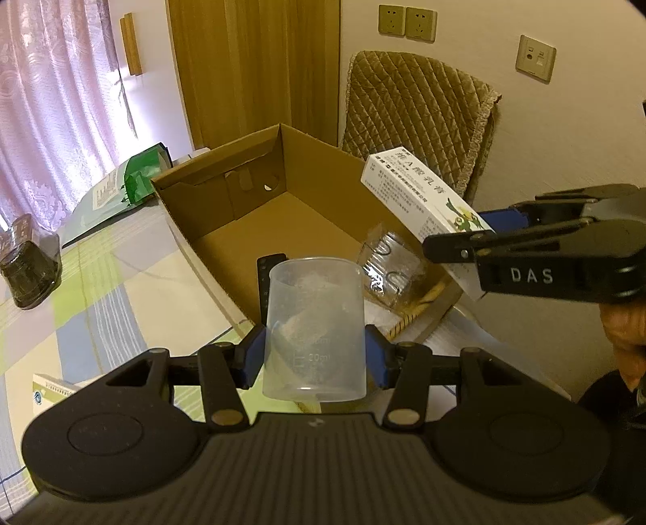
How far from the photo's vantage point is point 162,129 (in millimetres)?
784

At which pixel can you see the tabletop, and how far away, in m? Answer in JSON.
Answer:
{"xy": [101, 290], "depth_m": 0.369}

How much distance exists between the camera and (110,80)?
0.892 meters

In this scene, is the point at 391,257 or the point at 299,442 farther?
the point at 391,257

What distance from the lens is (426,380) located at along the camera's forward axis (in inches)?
2.97

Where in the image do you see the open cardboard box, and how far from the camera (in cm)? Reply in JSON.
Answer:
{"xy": [258, 210], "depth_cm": 47.6}

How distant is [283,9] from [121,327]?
75.9 cm

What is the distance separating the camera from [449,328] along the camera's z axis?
1.065 feet

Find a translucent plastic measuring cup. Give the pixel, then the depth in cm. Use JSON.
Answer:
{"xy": [315, 327], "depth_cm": 13.5}

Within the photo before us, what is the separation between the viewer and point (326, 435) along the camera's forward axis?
55 mm

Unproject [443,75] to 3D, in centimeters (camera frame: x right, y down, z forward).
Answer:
(28.5, -41.0, 54.4)

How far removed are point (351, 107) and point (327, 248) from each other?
54.6 centimetres

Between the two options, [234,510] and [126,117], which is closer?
[234,510]

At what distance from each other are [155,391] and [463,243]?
0.528 feet

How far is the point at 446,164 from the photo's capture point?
64.3cm

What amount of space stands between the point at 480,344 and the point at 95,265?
573 mm

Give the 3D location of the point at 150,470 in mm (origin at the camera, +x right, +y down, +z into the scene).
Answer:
(-31, 39, 39)

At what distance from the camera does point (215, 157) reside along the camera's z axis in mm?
374

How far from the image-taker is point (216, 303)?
0.359m
